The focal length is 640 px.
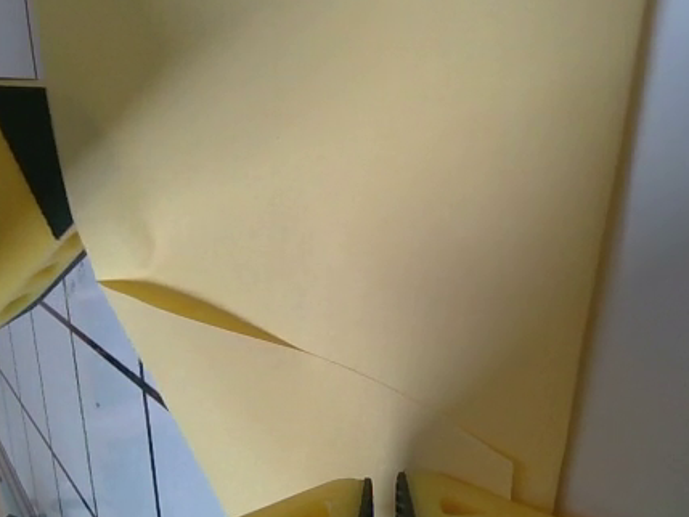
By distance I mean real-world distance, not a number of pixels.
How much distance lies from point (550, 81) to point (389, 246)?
0.03m

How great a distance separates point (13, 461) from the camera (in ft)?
1.88

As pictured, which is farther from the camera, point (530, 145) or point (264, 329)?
point (264, 329)

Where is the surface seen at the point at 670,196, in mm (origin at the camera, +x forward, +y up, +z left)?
(61, 6, -32)

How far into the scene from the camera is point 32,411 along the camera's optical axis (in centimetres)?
43.5

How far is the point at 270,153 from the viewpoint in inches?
4.36

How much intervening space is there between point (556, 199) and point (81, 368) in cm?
26.6

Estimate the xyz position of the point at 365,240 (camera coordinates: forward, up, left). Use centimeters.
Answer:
(9.6, 0.3, -0.3)

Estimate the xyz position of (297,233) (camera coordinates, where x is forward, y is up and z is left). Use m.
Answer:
(0.109, 0.004, 0.008)

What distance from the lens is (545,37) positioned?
6.9 cm

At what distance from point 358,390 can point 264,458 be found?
0.04 meters

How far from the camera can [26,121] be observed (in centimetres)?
11.5

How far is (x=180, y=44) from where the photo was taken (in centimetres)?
12.1

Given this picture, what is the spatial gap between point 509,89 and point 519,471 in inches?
1.90

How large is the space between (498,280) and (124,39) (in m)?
0.09

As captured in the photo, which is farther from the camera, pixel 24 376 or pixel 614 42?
pixel 24 376

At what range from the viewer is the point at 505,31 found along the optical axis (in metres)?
0.07

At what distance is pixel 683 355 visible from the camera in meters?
0.06

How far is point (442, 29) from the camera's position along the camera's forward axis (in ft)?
0.26

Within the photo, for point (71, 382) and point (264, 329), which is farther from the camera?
point (71, 382)

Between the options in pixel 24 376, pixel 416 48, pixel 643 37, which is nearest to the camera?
pixel 643 37

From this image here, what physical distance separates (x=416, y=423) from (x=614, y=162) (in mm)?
48

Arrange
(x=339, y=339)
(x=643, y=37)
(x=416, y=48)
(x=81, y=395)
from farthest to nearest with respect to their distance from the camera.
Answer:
(x=81, y=395)
(x=339, y=339)
(x=416, y=48)
(x=643, y=37)
